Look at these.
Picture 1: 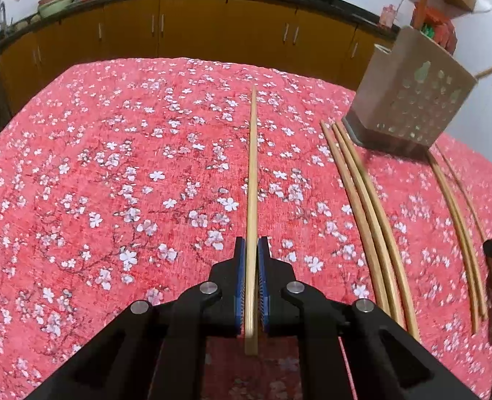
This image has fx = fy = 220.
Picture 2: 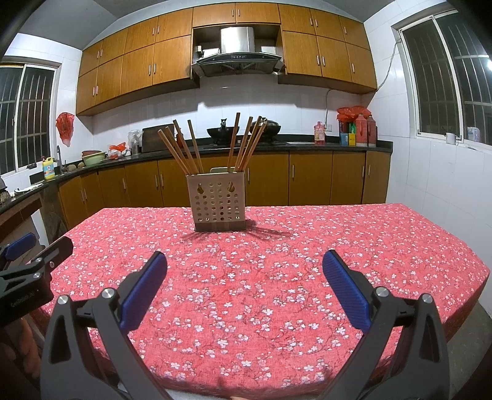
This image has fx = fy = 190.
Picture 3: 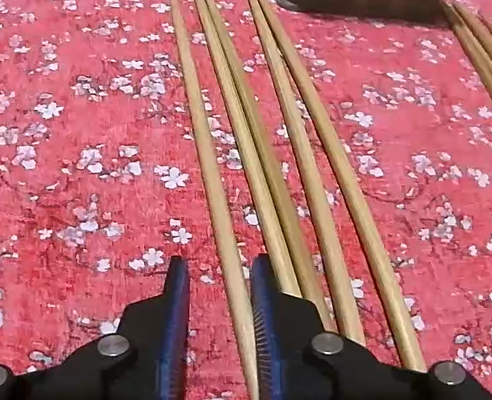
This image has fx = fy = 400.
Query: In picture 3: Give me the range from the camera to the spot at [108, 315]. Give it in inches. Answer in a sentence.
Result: It's 4.7 in away.
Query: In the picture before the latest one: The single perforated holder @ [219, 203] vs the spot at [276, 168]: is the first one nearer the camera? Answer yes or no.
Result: yes
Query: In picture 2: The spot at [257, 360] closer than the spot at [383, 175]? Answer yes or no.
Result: yes
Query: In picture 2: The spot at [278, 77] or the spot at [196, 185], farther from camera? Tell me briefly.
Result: The spot at [278, 77].
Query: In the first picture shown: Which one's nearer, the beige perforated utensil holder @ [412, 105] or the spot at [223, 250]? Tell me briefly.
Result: The spot at [223, 250], by the look of it.
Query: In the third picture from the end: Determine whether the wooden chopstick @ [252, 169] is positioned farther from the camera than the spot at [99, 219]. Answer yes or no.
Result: yes
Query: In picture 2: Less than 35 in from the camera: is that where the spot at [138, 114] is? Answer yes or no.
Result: no
